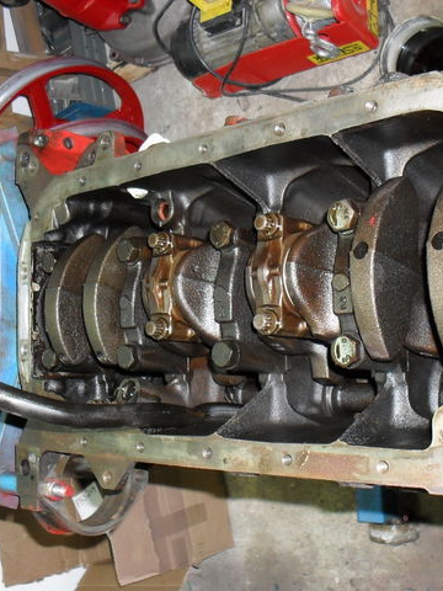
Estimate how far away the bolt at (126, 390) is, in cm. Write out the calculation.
Endpoints: (126, 378), (126, 403)
True size: about 2.1 cm
Size in pixels = 403 - 378 = 25 px
Focal length: about 800 px
Depth = focal length * true size / size in pixels = 800 * 2.1 / 25 = 67.2 cm
